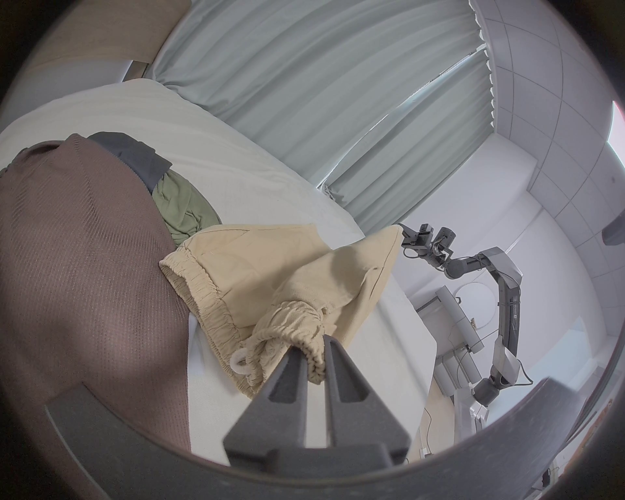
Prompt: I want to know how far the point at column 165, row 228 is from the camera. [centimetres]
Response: ~15 centimetres

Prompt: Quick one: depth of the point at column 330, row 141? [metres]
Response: ~1.12 metres

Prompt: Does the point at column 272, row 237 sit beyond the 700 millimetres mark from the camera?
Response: No

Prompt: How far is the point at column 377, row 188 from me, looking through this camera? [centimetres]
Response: ~164 centimetres

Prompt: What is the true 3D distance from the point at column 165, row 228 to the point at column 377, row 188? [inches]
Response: ~72 inches

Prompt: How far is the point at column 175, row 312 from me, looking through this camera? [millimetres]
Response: ~119 millimetres

